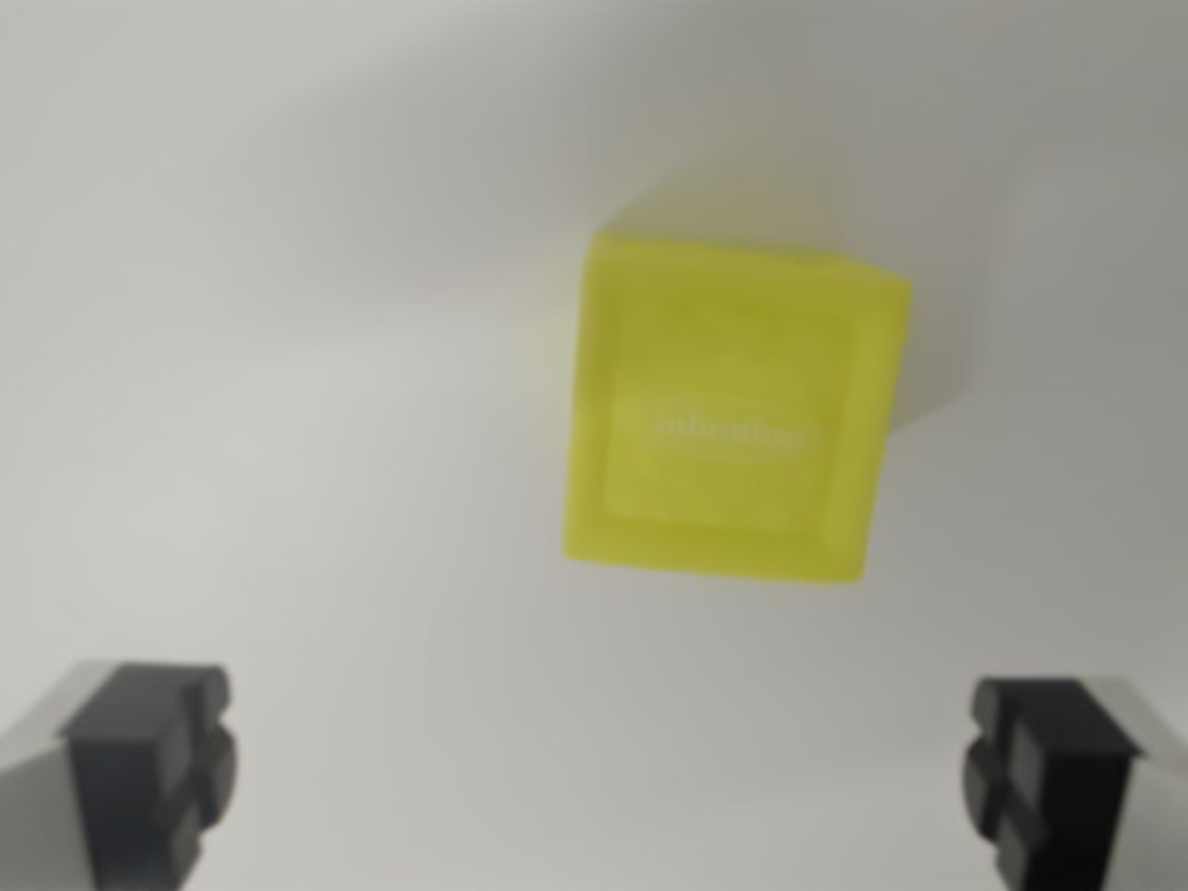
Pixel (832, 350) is 5.5 cm above the work surface.
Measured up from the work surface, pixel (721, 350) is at 5.4 cm.
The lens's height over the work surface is 20.7 cm.
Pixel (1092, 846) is 13.1 cm above the work surface.
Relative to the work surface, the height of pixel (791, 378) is 5.4 cm.
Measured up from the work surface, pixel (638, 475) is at 5.4 cm.
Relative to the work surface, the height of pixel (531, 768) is 0.0 cm.
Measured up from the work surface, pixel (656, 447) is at 5.4 cm.
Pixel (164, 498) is 0.0 cm above the work surface.
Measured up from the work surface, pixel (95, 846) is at 13.2 cm.
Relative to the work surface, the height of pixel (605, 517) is 5.4 cm.
